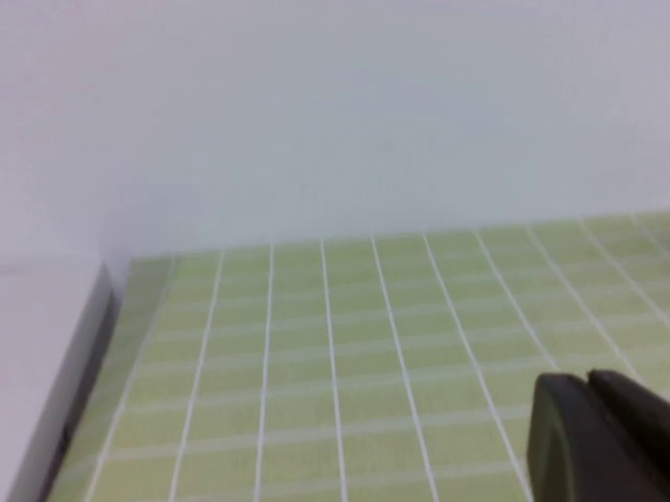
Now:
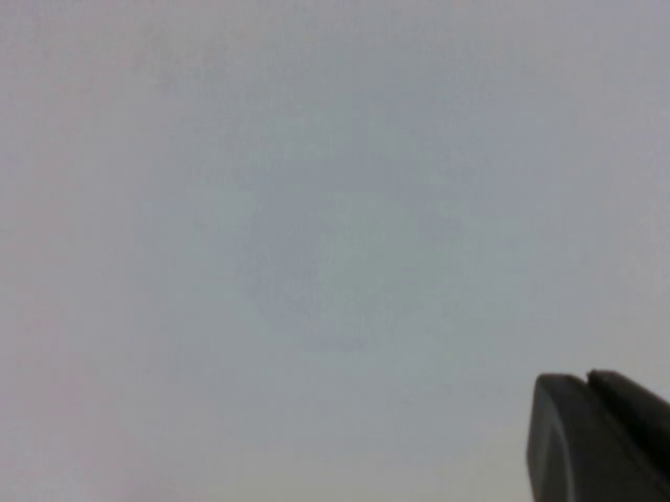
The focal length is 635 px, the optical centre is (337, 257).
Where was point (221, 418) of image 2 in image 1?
[178, 146]
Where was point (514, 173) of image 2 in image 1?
out of view
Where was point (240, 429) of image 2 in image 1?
[200, 156]
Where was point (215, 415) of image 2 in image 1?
[171, 143]
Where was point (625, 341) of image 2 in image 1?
[614, 31]
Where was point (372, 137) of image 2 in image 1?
out of view
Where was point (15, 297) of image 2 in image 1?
out of view
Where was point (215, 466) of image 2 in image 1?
[179, 196]
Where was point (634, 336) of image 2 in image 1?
[624, 24]
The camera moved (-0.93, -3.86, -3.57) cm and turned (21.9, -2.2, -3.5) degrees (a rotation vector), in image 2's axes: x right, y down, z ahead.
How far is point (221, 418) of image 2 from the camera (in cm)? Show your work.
In image 1: (178, 146)
Lens distortion: small
Corrected for the turn = (178, 146) rotated by (-21.9, 2.2, 3.5) degrees = (203, 383)
Shift in y = 383 - 418 = -35 px
Pixels from centre = 383 - 257 = 126 px
Depth = (focal length * move down - pixels from centre * move ahead) / shift = (635 * (-3.86) - 126 * (-3.57)) / (-35) = (-2451.1 - (-449.82)) / (-35) = -2001.28 / (-35) = 57.2 cm
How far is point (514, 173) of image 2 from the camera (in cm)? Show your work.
In image 1: out of view, so can't triangulate
Depth by eye: about 53.8 cm
